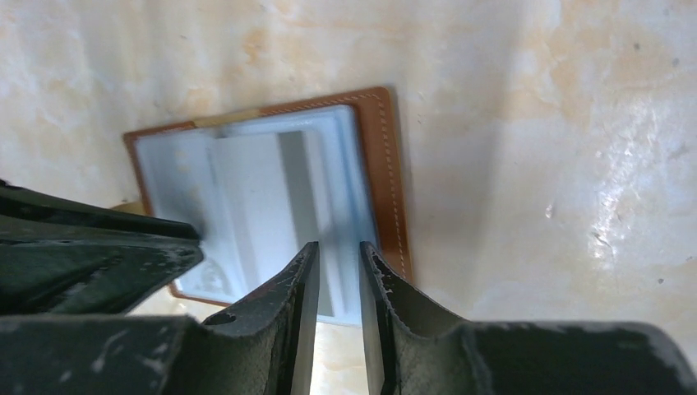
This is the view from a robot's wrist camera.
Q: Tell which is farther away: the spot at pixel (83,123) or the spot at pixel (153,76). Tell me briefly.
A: It would be the spot at pixel (83,123).
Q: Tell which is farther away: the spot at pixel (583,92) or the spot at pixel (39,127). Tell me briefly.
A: It would be the spot at pixel (39,127).
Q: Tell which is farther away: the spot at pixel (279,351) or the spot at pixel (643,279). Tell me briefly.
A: It would be the spot at pixel (643,279).
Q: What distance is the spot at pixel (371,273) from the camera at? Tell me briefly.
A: Depth: 11.0 cm.
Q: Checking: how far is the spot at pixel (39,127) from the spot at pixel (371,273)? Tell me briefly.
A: Best guess: 26.3 cm.
